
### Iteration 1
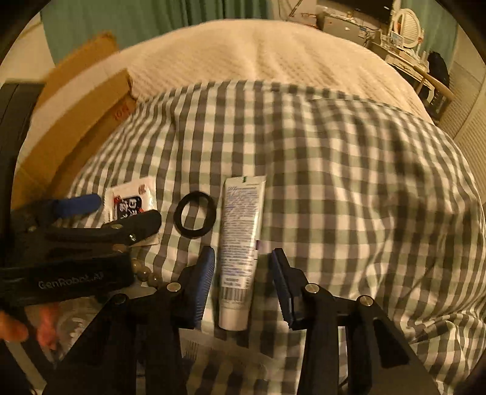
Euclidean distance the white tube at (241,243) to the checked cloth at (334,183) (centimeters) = 8.1
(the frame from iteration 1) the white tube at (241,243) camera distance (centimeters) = 13.1

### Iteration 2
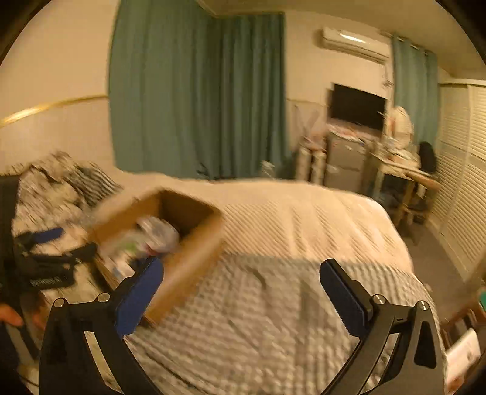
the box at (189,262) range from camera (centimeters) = 33.8
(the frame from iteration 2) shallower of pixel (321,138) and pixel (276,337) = pixel (276,337)
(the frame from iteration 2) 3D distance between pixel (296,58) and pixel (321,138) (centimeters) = 107.9
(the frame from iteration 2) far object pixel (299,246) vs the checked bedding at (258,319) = pixel (299,246)
